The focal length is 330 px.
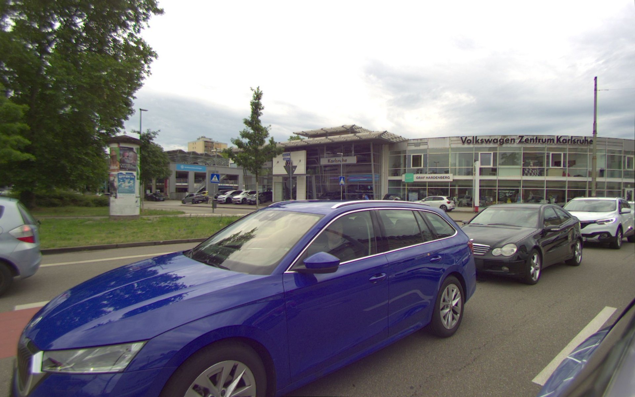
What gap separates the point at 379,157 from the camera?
3729cm

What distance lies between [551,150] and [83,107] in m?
38.2

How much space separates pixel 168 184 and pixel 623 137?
225 feet

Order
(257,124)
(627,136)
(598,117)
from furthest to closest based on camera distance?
1. (627,136)
2. (598,117)
3. (257,124)

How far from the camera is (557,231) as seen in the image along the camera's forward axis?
257 inches

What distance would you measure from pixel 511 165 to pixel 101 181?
35.1 meters

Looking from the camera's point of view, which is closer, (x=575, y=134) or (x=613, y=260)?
(x=613, y=260)

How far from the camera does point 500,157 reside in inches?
1385

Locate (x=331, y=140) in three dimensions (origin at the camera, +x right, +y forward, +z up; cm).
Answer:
(197, 3628, 573)

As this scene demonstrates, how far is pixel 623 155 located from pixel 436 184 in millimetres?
19941

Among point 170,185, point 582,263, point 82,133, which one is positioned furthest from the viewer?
point 170,185

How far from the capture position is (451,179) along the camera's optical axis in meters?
33.0

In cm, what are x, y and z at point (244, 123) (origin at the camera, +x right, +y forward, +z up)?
(-353, 1691, 354)

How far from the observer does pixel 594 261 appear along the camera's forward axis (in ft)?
25.6

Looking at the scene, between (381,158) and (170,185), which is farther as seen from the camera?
(170,185)

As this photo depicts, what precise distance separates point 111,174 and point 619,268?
19.5 m

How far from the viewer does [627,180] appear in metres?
32.8

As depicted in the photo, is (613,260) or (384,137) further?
(384,137)

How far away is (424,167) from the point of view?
3557cm

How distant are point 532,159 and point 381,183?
1490 centimetres

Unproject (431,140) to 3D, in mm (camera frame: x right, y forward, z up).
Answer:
(12250, 34113, 5450)

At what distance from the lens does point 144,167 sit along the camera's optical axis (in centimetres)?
2314

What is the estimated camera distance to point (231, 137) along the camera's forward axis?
17.3 meters
